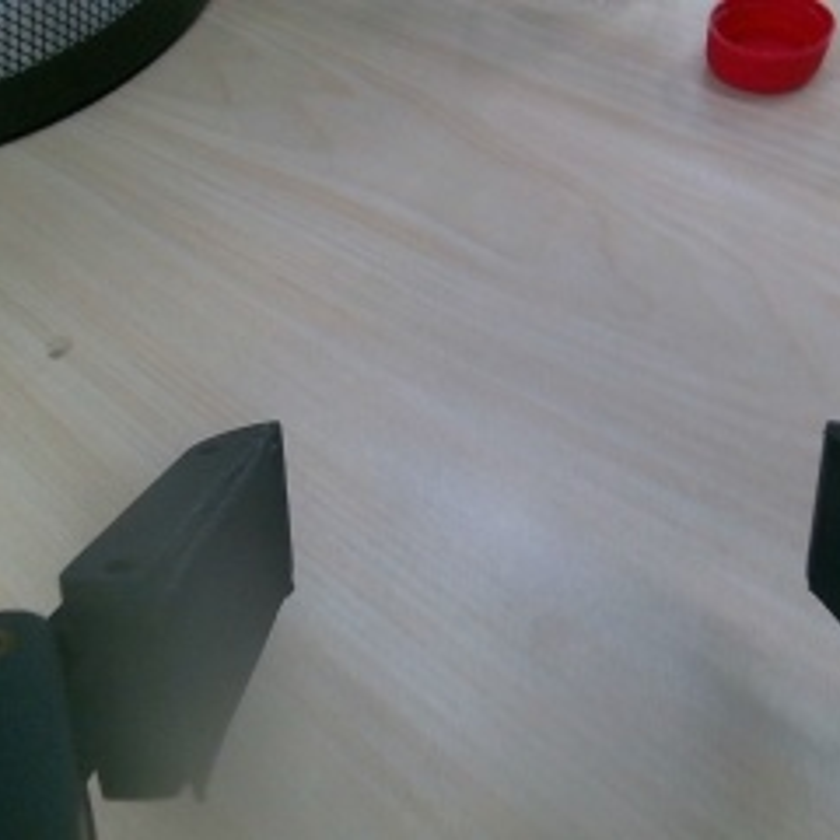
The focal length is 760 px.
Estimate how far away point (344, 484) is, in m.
0.154
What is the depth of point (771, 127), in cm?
19.9
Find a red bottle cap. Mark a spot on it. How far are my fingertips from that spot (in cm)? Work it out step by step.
Where the fingertips would meet: at (545, 463), depth ≈ 11.2 cm
Red bottle cap: at (768, 43), depth ≈ 21.6 cm
Forward = object depth − fingertip depth = 21.6 − 11.2 = 10.4 cm
Right of the fingertips ≈ 7.2 cm
Down from the fingertips ≈ -11.4 cm
Distance = √(forward² + right² + down²) = √(10.4² + 7.2² + (-11.4)²) = 17.0 cm
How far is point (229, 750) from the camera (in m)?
0.128
